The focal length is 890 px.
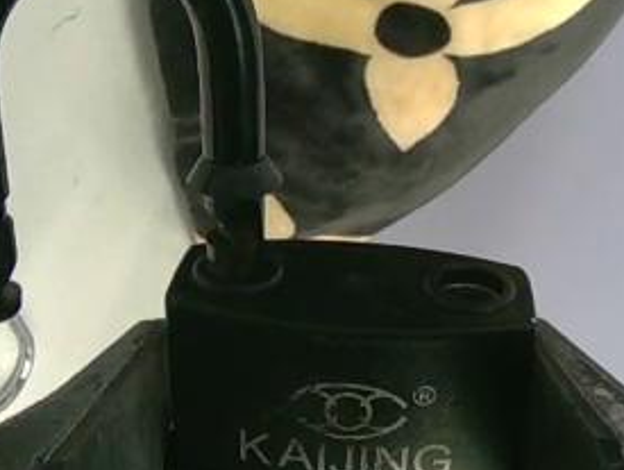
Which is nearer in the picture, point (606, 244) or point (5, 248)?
point (5, 248)

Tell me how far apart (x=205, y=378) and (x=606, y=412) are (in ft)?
0.187

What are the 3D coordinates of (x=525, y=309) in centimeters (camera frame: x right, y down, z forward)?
(3.1, 1.1, 12.9)

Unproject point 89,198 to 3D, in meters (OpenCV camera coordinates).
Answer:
(-0.111, -0.018, 0.449)

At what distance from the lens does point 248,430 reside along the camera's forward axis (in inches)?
5.07

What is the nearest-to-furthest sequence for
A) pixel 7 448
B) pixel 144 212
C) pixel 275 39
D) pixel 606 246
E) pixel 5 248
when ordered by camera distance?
1. pixel 7 448
2. pixel 5 248
3. pixel 275 39
4. pixel 144 212
5. pixel 606 246

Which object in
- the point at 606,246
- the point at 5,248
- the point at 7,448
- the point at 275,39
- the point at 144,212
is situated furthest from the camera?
the point at 606,246

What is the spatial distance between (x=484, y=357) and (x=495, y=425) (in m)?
0.012

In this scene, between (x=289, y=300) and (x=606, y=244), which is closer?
(x=289, y=300)

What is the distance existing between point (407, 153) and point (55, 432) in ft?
1.247

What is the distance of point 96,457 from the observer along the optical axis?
0.100 m

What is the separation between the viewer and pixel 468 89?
0.428 metres

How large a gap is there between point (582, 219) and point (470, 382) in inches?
26.00

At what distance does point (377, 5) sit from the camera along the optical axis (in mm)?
377

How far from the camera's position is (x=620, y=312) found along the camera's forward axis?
0.721 m

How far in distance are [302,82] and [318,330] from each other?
314 millimetres

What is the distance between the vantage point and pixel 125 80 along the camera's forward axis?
1.429 ft

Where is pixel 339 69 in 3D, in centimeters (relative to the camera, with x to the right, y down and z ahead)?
(1.3, -7.7, 41.2)

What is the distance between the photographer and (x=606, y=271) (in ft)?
2.404

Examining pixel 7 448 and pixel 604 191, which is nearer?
pixel 7 448

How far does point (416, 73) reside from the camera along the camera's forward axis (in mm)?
410

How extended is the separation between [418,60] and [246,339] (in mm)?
299

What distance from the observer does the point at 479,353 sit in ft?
0.406
